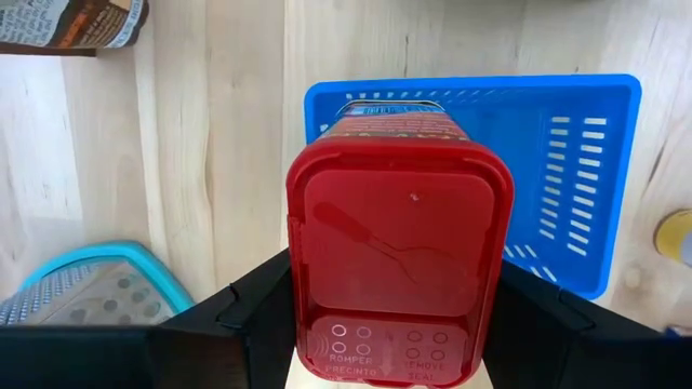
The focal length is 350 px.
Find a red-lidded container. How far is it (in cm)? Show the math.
Location: (400, 189)
Endpoints: (290, 244), (503, 244)
Apparent span = 503 - 290 = 213 px
Actual span ≈ 4.6 cm
Depth = focal length * actual span / apparent span = 350 * 4.6 / 213 = 7.6 cm
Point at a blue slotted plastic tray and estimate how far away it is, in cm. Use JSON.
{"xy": [554, 122], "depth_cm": 20.6}
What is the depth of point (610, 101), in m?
0.167
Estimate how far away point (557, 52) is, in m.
0.206
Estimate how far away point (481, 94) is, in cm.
17.9
